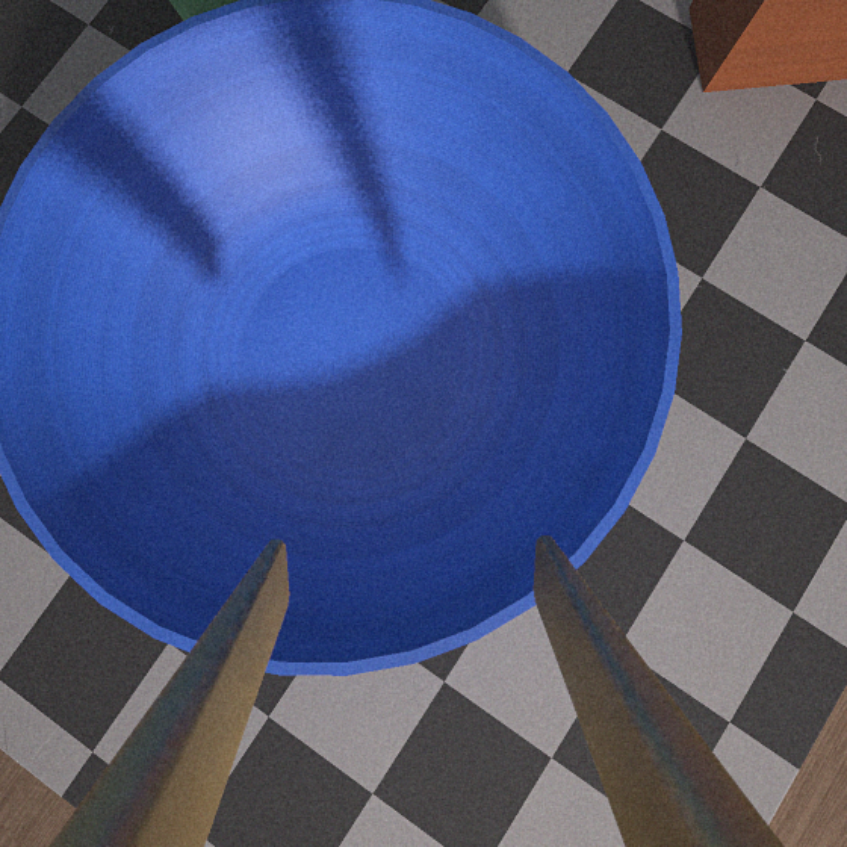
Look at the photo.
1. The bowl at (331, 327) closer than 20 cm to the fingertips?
yep
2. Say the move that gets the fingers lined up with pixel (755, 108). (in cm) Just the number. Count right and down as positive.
[12.9, -12.0]
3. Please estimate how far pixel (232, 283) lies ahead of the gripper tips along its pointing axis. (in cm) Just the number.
9.5
